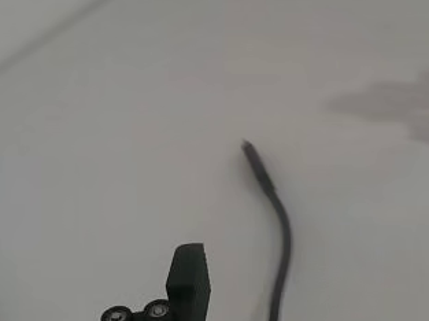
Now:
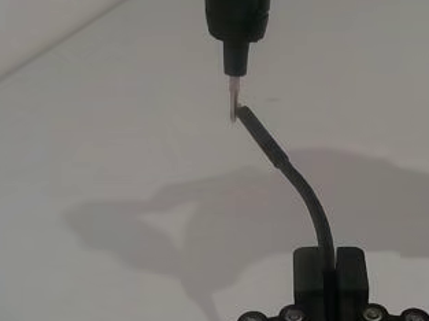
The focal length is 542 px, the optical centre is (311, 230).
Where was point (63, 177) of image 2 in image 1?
[165, 102]
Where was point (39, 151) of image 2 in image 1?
[136, 76]
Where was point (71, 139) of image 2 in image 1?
[169, 63]
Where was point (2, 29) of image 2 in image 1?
out of view
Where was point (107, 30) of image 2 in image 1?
out of view
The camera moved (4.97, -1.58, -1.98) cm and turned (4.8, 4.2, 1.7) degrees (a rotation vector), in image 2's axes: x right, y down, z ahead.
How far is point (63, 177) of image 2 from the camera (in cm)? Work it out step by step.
Match in image 1: (165, 102)
Lens distortion: small
With the camera's turn undone = (165, 102) rotated by (-4.8, -4.2, -1.7) degrees = (121, 152)
Shift in x = 121 - 63 = 58 px
Pixels from centre = 121 - 311 = -190 px
Depth = (focal length * move right - pixels from centre * move ahead) / shift = (542 * 4.97 - (-190) * (-1.98)) / 58 = (2693.74 - 376.2) / 58 = 2317.54 / 58 = 40.0 cm
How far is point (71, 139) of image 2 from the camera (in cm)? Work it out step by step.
Match in image 1: (169, 63)
Lens distortion: small
With the camera's turn undone = (169, 63) rotated by (-4.8, -4.2, -1.7) degrees = (125, 113)
Shift in x = 125 - 71 = 54 px
Pixels from centre = 125 - 311 = -186 px
Depth = (focal length * move right - pixels from centre * move ahead) / shift = (542 * 4.97 - (-186) * (-1.98)) / 54 = (2693.74 - 368.28) / 54 = 2325.46 / 54 = 43.1 cm
